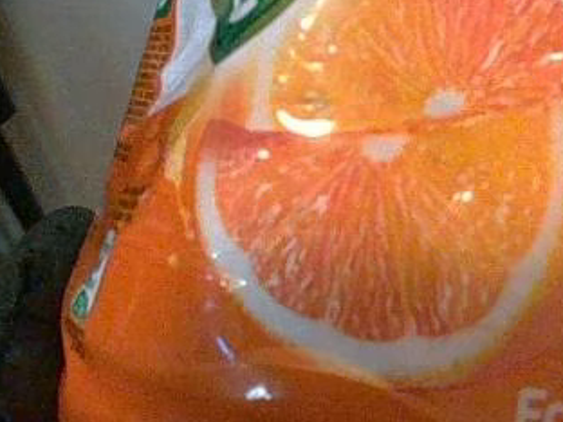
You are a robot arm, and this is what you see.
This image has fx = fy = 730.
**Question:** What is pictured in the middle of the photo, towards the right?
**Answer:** It is a printed picture of a cut citrus fruit, like an orange.

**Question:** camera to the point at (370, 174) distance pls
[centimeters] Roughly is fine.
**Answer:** 6 centimeters

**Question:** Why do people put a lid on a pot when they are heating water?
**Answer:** A lid keeps the heat in, so the water boils sooner.

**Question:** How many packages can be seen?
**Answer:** There is one package.

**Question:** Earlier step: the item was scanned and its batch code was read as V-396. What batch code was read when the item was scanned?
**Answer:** V-396

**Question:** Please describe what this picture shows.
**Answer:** It is a close-up of a shiny orange plastic package with pictures of cut citrus fruit on it, and a dark object at the left edge.

